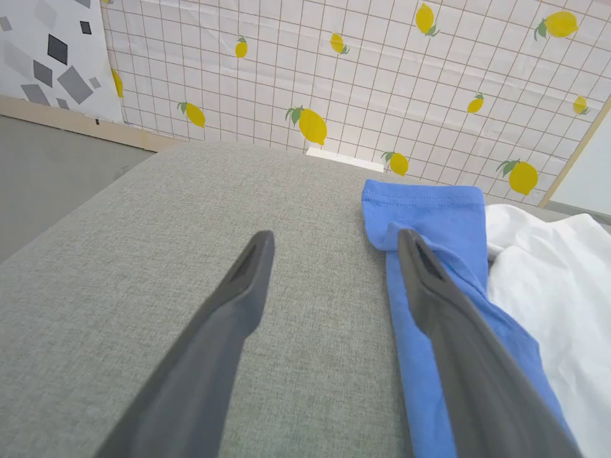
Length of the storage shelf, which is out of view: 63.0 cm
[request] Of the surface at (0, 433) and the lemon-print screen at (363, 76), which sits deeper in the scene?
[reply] the lemon-print screen at (363, 76)
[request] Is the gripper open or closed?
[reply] It is open.
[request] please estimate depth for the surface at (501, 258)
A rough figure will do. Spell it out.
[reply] twenty-two centimetres
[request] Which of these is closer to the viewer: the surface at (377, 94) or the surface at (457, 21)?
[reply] the surface at (457, 21)
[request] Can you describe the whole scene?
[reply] A flat grey-green surface has a folded blue cloth on its right side, next to a crumpled white cloth. Behind it stands a white backdrop with a thin grid and yellow lemons, with another patterned sheet at the left. Two dark gripper fingers reach in from the bottom.
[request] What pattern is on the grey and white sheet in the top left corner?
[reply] It has grey diamond-like shapes of different sizes scattered on white.
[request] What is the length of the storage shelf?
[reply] 63.0 cm
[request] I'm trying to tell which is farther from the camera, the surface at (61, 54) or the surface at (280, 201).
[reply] the surface at (61, 54)
